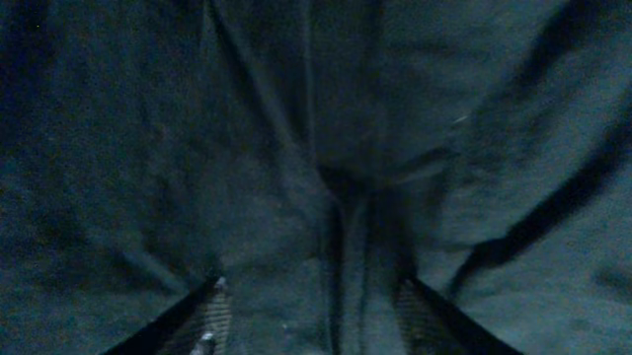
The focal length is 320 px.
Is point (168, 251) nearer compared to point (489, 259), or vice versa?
point (489, 259)

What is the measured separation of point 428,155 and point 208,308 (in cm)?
6.9

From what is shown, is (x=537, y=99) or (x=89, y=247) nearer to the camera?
(x=537, y=99)

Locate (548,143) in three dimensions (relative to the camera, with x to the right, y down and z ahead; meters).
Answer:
(0.065, -0.009, 0.087)

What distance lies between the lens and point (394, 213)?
8.9cm

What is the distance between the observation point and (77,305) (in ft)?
0.412

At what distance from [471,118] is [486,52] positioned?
1.7cm

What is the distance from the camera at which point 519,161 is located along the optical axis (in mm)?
89

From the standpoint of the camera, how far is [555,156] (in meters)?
0.088

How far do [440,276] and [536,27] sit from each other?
69 mm

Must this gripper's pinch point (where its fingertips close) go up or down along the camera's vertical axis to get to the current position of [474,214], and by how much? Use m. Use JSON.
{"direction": "up", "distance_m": 0.024}

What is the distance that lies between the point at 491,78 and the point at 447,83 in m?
0.011

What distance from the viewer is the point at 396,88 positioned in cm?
8.3

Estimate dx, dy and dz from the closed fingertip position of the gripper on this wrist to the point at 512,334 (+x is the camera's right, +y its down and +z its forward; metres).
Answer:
(0.064, 0.016, 0.007)

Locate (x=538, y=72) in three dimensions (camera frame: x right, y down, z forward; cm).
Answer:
(5.7, -2.6, 8.0)

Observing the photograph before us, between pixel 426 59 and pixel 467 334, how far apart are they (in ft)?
0.205

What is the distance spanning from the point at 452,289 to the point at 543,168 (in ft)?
0.141

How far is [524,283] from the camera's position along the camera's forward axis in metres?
0.095

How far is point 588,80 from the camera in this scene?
8.1 cm

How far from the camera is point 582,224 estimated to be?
0.283ft

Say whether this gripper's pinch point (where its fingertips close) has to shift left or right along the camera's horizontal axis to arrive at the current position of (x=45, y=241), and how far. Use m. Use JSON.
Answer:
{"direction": "left", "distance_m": 0.097}

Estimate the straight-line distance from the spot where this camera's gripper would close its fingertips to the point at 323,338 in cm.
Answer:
2.9

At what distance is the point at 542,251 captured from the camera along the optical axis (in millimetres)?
90

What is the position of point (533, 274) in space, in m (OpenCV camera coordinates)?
(0.065, 0.029, 0.093)
